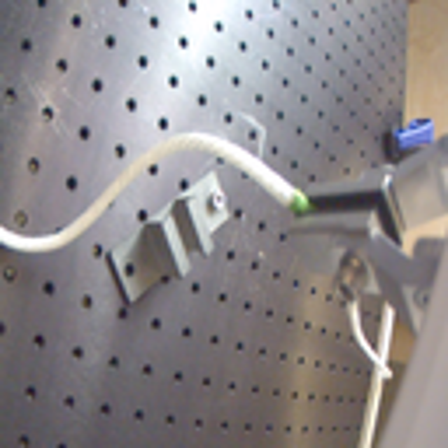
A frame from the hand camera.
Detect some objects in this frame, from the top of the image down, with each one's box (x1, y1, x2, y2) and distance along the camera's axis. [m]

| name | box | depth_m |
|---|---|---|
| blue clip | [392, 119, 434, 150] | 0.398 |
| gray metal bracket | [108, 172, 228, 304] | 0.215 |

